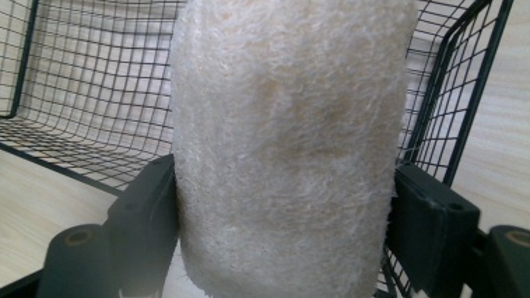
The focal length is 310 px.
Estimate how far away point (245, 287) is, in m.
0.076
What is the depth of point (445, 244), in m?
0.067
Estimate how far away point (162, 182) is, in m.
0.080
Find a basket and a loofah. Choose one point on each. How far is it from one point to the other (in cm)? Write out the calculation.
Basket: at (59, 93), depth ≈ 29.5 cm
Loofah: at (290, 147), depth ≈ 6.3 cm
Offset across the image ≈ 20.3 cm
Depth offset = 29.5 - 6.3 = 23.2 cm
Distance = √(offset across the image² + depth offset²) = √(20.3² + 23.2²) = 30.8 cm
